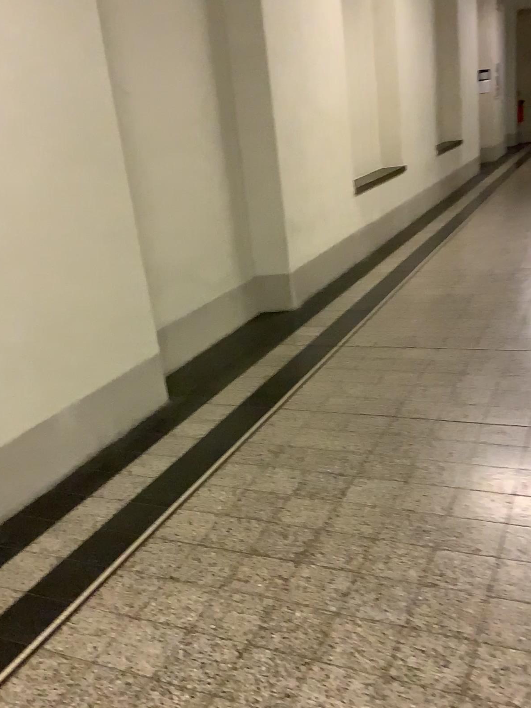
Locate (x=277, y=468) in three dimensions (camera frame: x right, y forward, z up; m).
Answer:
(0.05, 3.03, -0.49)

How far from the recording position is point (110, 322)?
11.6 ft

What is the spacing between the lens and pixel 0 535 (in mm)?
2747

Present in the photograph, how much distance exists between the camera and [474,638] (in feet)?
6.37

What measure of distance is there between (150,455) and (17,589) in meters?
1.01

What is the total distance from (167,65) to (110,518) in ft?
9.39

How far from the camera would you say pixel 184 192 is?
4592 mm

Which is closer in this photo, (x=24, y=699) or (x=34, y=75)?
(x=24, y=699)

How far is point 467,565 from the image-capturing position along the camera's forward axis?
2250 mm

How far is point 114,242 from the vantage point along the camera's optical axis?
3.54 m

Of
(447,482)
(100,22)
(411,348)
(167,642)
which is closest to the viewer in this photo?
(167,642)

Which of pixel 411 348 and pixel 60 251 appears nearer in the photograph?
pixel 60 251

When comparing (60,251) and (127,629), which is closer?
(127,629)

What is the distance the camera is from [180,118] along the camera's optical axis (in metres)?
4.50

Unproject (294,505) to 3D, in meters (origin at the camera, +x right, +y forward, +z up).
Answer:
(0.11, 2.73, -0.59)

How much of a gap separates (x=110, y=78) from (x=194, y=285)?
4.73ft

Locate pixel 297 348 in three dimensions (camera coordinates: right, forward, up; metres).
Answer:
(0.20, 4.51, 0.03)

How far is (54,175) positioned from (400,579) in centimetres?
220

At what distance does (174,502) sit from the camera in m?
2.85

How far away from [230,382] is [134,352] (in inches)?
25.3

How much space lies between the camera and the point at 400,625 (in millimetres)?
2025

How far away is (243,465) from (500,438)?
111 centimetres

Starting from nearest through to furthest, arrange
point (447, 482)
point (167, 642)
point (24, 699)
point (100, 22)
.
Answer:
1. point (24, 699)
2. point (167, 642)
3. point (447, 482)
4. point (100, 22)
